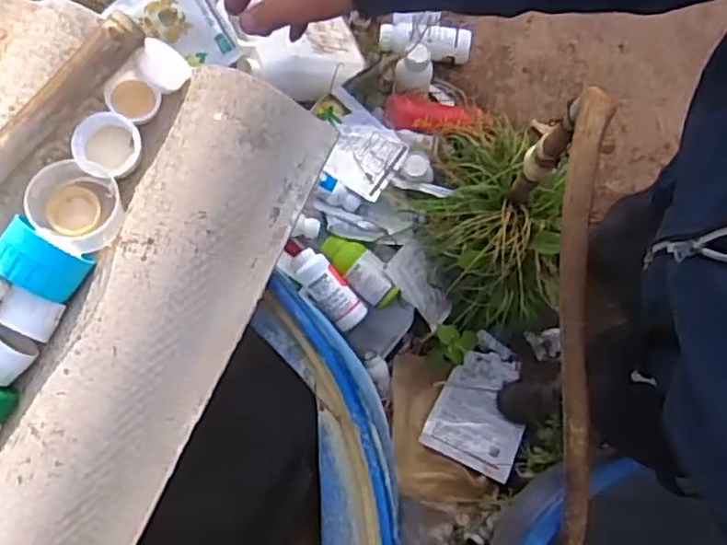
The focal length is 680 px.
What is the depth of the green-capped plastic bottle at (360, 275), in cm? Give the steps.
Edges: (328, 236), (392, 301)
Physical size ≈ 16.5 cm
Size in pixels = sqrt((392 - 328)^2 + (301 - 236)^2) = 91 px
Depth = focal length * physical size / size in pixels = 680 * 16.5 / 91 = 123.3 cm
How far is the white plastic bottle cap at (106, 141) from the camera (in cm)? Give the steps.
Edges: (70, 145), (142, 145)
Physical size ≈ 5.0 cm
Size in pixels = 142 - 70 = 72 px
Depth = focal length * physical size / size in pixels = 680 * 5.0 / 72 = 47.2 cm
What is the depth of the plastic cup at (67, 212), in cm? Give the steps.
Edges: (22, 207), (123, 207)
Physical size ≈ 6.6 cm
Size in pixels = 123 - 22 = 101 px
Depth = focal length * physical size / size in pixels = 680 * 6.6 / 101 = 44.4 cm
